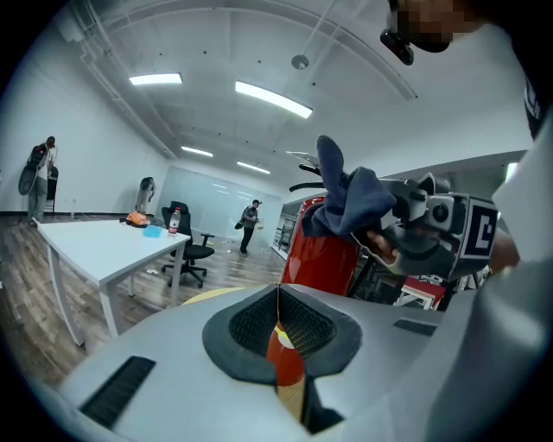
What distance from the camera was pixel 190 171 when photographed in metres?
4.880

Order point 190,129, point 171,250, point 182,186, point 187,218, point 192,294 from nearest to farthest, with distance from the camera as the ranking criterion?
point 171,250 < point 192,294 < point 187,218 < point 190,129 < point 182,186

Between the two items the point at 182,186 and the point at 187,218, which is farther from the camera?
the point at 182,186

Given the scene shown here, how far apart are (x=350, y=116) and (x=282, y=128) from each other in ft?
6.226

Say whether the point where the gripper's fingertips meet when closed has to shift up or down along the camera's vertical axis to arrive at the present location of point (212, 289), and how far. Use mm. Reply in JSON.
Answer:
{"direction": "down", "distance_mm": 907}

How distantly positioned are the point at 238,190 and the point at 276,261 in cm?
345.0

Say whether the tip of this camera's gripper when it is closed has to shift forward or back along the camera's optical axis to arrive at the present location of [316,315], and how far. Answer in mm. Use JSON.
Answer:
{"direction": "back", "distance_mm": 41}

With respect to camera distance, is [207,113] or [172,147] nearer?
[207,113]

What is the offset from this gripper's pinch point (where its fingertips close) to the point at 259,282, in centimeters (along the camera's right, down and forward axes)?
(-32.7, 109.0, 213.7)

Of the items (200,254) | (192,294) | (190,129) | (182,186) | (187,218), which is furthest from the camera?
(182,186)

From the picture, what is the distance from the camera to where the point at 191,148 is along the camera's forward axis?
387.5 centimetres

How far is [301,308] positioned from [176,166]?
6895 millimetres

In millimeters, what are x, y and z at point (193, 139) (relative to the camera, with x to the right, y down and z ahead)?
(-3468, -3403, 4386)

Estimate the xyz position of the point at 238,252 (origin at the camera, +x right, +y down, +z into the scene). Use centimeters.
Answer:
(-117.6, 98.8, 387.1)

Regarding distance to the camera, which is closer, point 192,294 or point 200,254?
point 192,294

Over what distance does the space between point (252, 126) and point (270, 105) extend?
113.0cm

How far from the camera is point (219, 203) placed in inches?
206.66

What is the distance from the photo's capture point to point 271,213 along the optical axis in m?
5.876

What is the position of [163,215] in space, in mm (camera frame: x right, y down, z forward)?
(-1627, -75, 1528)

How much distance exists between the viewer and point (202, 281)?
5.124 feet

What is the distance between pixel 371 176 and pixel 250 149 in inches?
219.50

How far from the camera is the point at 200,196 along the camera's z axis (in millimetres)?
5017

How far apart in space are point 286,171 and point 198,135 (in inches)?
158.00

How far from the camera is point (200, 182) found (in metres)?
5.017

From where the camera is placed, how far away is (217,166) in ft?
17.122

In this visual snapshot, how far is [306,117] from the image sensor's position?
1794 millimetres

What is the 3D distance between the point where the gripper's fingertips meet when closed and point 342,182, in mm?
137
